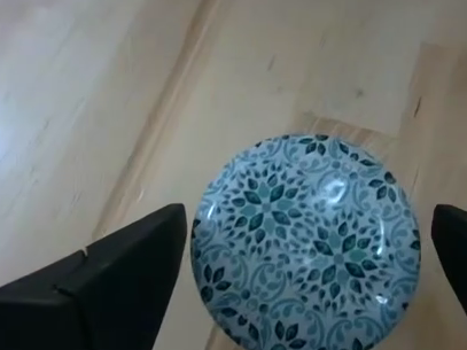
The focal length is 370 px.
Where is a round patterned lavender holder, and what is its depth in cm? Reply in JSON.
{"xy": [305, 245], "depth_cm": 10.0}
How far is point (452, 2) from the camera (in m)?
0.171
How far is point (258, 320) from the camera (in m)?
0.095
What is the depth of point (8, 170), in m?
0.152
